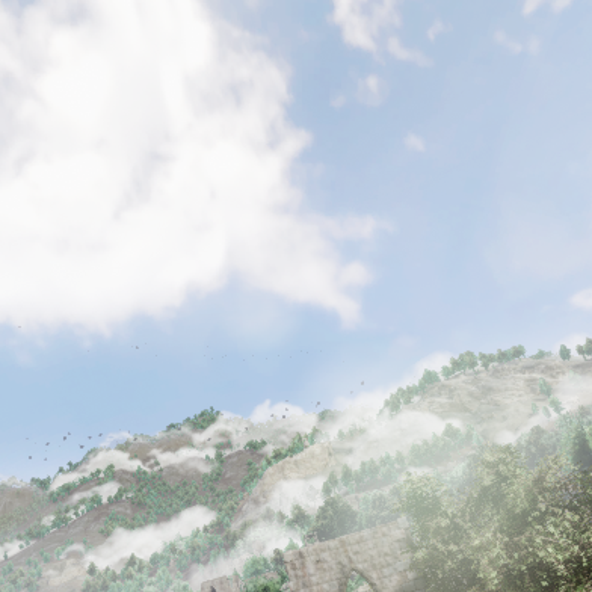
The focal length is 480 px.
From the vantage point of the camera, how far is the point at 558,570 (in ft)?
25.9

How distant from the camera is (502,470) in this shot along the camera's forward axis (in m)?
20.4

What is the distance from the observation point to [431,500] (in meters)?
22.7

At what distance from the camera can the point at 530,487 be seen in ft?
33.7

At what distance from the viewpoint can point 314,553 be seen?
2106 centimetres

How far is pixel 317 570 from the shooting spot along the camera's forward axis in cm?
2068

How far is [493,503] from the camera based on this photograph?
70.0 feet

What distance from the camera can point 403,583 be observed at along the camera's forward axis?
64.4 ft

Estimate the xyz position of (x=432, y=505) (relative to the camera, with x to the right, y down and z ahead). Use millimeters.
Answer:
(6713, 10792, 22272)

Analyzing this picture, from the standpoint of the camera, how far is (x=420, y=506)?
2259cm
